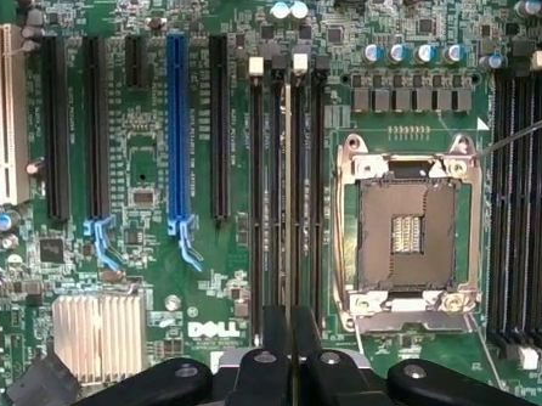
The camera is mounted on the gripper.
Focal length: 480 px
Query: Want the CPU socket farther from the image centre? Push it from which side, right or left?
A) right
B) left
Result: B
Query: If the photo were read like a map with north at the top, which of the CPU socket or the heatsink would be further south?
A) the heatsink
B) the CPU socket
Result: A
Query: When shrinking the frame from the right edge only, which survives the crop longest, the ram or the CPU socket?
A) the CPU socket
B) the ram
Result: B
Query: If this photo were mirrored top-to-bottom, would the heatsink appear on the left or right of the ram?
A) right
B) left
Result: B
